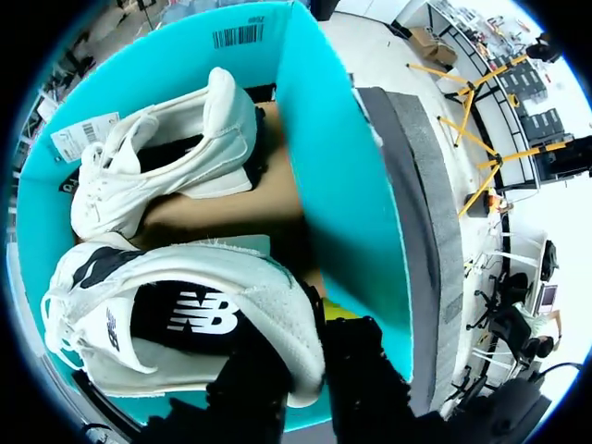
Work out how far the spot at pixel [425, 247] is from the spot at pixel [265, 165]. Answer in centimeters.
Roughly 25.9 cm.
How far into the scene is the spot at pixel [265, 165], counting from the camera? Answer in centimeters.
Roughly 20.9 cm.
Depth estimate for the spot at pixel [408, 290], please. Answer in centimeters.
Roughly 7.9 cm.
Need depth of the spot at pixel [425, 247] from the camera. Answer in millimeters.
Roughly 267 mm.
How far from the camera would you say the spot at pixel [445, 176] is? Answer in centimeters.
Roughly 28.6 cm.
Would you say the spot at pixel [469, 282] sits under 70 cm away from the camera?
No.
